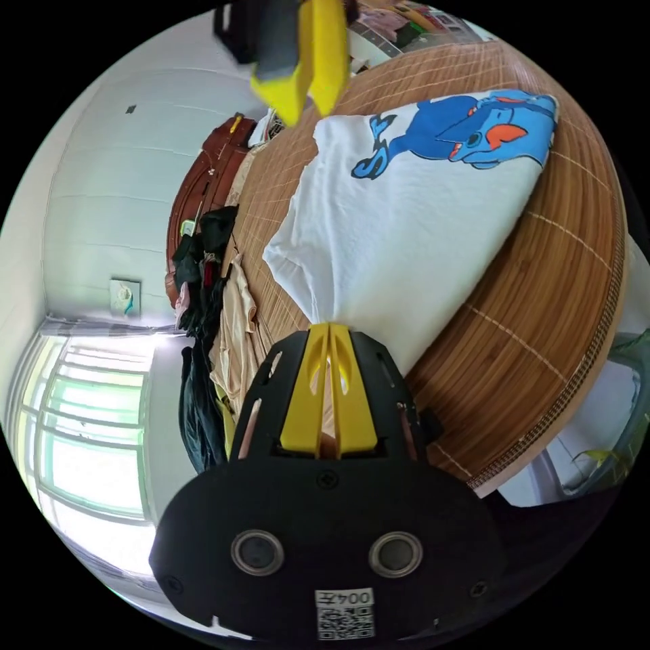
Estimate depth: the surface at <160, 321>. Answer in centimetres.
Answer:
293.3 centimetres
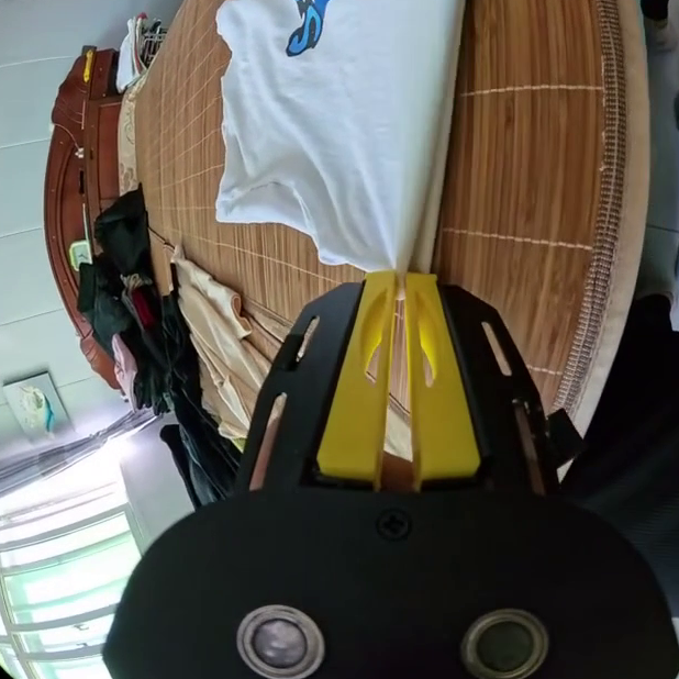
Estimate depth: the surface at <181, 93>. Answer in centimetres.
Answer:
81.6 centimetres
